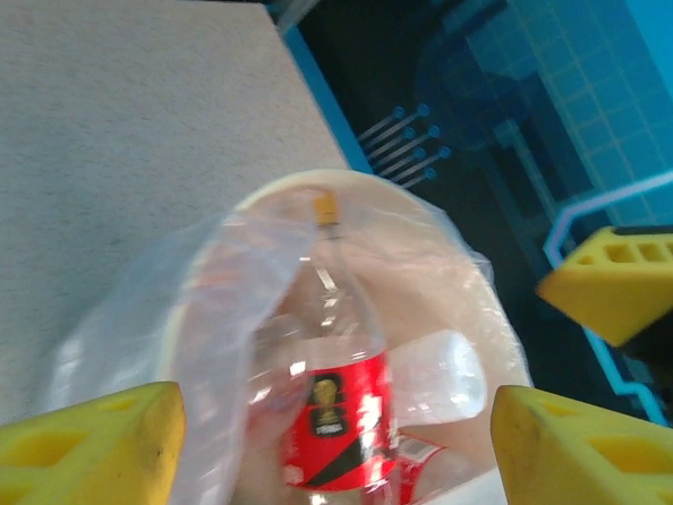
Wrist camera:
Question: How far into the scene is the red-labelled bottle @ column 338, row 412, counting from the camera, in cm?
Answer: Around 22.6 centimeters.

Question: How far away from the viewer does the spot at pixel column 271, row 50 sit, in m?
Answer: 0.685 meters or so.

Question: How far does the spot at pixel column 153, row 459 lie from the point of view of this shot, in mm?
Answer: Roughly 80 millimeters.

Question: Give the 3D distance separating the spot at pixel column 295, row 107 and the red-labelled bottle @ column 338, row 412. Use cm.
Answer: Around 55.4 centimeters.

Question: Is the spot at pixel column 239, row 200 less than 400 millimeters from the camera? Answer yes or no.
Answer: No.

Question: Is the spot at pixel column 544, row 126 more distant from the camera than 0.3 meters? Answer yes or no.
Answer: Yes.

